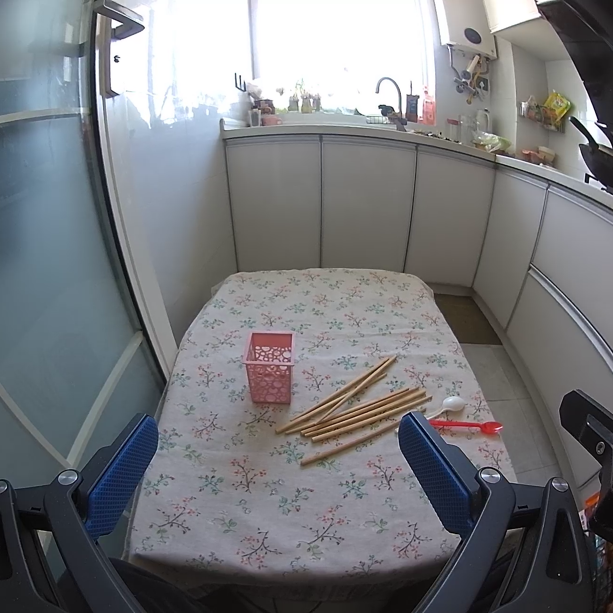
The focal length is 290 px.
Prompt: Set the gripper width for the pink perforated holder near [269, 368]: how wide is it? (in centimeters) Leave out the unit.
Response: 7.1

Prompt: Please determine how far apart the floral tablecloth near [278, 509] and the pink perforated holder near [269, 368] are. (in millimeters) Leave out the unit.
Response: 209

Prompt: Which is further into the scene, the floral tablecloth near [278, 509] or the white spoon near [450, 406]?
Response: white spoon

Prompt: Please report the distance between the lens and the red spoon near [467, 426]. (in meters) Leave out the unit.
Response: 0.405

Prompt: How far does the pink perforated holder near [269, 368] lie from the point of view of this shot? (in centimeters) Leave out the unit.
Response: 43.6

